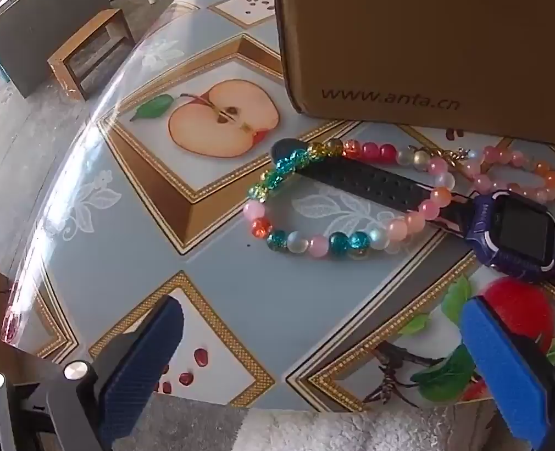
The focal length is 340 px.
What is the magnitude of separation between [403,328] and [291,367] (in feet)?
0.167

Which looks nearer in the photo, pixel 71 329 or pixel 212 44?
pixel 71 329

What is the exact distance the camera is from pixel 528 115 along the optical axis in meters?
0.148

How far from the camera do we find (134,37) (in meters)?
1.142

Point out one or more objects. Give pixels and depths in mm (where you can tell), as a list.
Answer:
- table (142, 234): 169 mm
- larger multicoloured bracelet (318, 217)

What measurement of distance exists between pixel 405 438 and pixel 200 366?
107 millimetres

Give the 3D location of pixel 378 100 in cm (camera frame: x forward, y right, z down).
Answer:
(16.8, 5.4, -6.7)

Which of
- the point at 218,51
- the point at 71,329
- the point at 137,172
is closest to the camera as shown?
the point at 71,329

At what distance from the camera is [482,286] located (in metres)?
0.136

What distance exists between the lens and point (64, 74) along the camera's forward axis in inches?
36.18

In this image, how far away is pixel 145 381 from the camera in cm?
8.3

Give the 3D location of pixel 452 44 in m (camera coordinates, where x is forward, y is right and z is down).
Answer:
(0.125, 0.080, -0.085)

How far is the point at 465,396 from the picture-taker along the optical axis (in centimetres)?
11.9

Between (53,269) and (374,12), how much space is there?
215 millimetres

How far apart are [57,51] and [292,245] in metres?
1.261

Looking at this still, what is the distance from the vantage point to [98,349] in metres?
0.145

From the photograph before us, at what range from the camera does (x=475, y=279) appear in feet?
0.453
